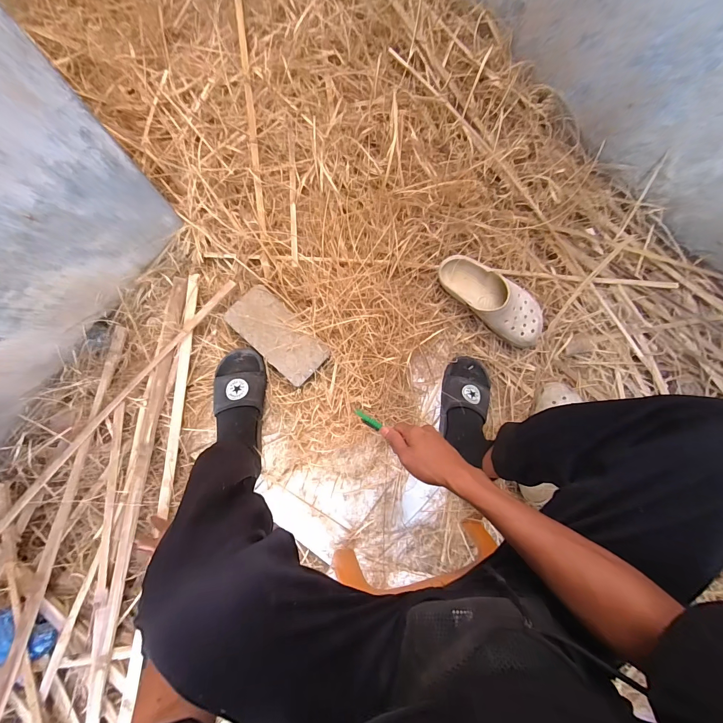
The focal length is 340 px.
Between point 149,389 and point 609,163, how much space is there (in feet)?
3.740

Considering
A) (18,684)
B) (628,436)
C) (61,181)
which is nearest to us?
(628,436)

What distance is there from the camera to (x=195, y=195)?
0.687 meters

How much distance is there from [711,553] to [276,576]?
423 millimetres

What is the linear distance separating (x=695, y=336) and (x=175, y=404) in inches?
48.29

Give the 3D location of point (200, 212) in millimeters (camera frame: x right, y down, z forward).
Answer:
(-335, -310, 698)

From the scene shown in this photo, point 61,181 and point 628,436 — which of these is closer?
point 628,436

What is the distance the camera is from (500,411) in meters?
0.770

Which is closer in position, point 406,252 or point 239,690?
point 239,690

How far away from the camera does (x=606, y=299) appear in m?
0.775

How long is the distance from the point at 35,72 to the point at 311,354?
1.679 feet

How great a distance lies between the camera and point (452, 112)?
2.367 ft

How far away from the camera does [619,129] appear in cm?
72.5

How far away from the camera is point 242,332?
0.692m

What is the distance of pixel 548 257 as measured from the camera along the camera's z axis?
77.6 centimetres

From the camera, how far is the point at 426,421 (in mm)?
764

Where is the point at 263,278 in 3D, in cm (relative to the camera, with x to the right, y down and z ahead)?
(-20.8, -17.6, 71.4)

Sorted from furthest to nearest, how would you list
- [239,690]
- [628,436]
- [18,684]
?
[18,684]
[628,436]
[239,690]

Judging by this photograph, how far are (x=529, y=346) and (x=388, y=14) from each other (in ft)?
2.559

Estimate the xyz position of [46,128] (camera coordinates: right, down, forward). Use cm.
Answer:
(-37.6, -27.8, 40.1)

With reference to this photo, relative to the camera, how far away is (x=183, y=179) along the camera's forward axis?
2.297 feet

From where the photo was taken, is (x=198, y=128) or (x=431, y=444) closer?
(x=431, y=444)

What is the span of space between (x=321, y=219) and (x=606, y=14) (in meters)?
0.625
